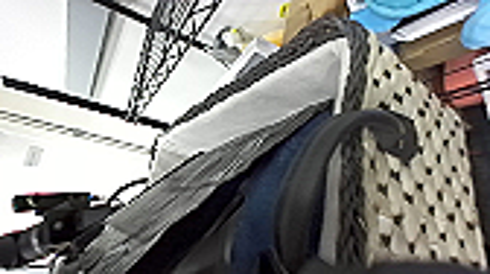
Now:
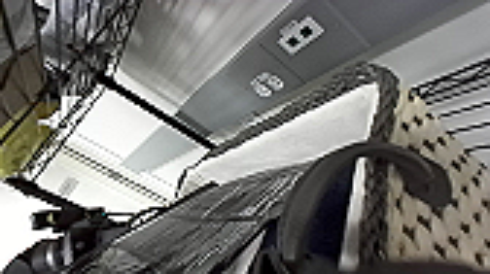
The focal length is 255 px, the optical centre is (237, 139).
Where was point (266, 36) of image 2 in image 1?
out of view
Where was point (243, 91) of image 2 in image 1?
out of view
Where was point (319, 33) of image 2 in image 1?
out of view
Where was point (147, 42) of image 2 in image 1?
out of view
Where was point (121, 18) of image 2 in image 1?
out of view
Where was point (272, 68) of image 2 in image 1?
out of view
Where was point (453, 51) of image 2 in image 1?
out of view
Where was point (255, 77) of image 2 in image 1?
out of view
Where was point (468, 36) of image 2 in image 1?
out of view
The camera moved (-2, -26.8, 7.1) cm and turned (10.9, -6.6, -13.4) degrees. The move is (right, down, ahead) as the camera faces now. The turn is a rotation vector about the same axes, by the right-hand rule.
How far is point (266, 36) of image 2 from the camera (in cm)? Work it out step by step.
Same point in image 1: out of view, so can't triangulate
Estimated depth ≈ 41.1 cm
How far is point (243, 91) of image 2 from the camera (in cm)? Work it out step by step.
Same point in image 1: out of view, so can't triangulate
Estimated depth ≈ 56.0 cm
